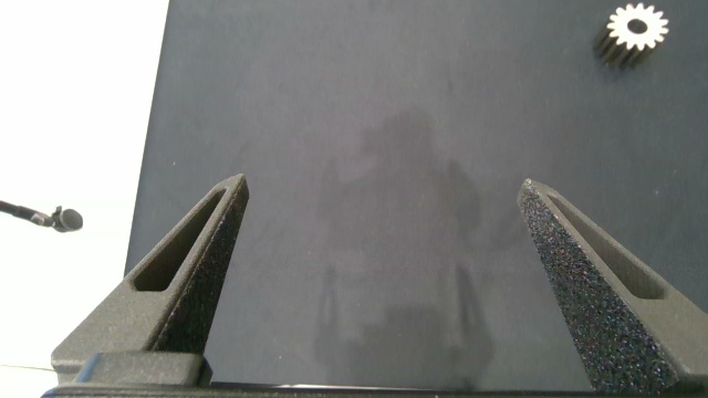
Which one is closer up, the spot at pixel (427, 223) or the spot at pixel (196, 261)? the spot at pixel (196, 261)
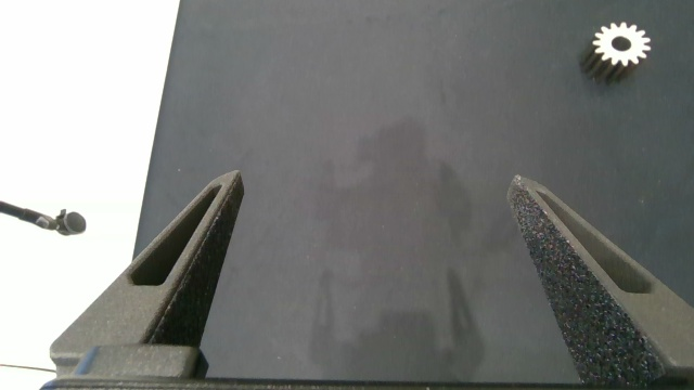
Which one is closer up, the spot at pixel (169, 143) or the spot at pixel (223, 368)? the spot at pixel (223, 368)
